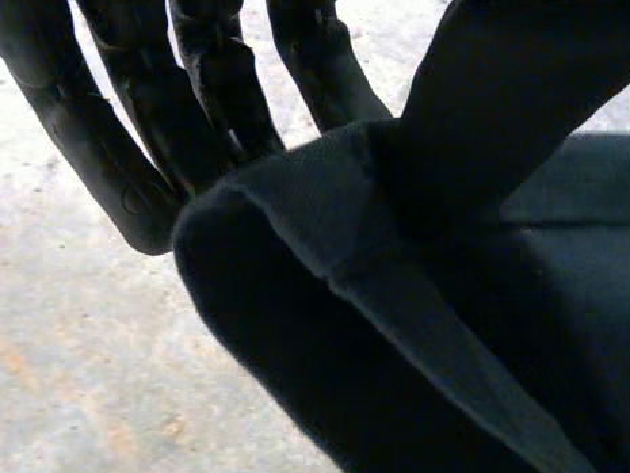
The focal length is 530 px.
The z-distance from the camera to the point at (86, 354) is 616 millimeters.
By my estimate, the point at (46, 412) is 591 millimeters from the camera.
A straight line from the point at (286, 427) to the point at (86, 354) would be 257 millimeters long.
Looking through the camera, the point at (11, 171) is about 662 millimeters away.
By my estimate, the point at (34, 366) is 601 millimeters from the camera.
The range from the camera to the point at (286, 427) is 636 millimeters.
The point at (247, 424) and the point at (34, 366) sit about 261 millimeters from each other.
